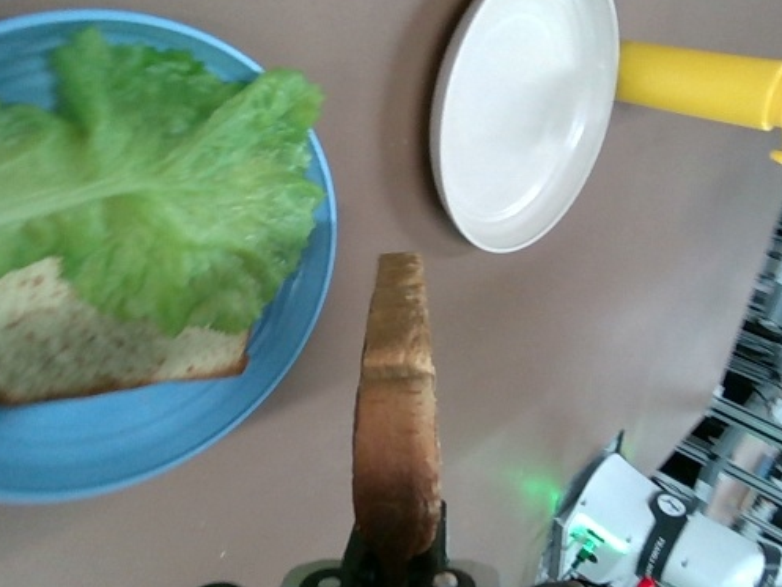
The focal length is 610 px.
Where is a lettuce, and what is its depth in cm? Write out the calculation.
Position in the image: (167, 191)
Endpoints: (94, 305), (148, 48)
Apparent size = √((148 − 94)² + (305 − 48)²) = 263 px
Physical size ≈ 10.1 cm
Depth = focal length × physical size ÷ apparent size = 610 × 10.1 ÷ 263 = 23.4 cm
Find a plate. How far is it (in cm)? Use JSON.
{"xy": [62, 450], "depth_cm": 26.4}
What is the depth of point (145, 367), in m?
0.272
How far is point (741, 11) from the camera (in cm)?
66.8
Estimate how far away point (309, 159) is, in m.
0.280
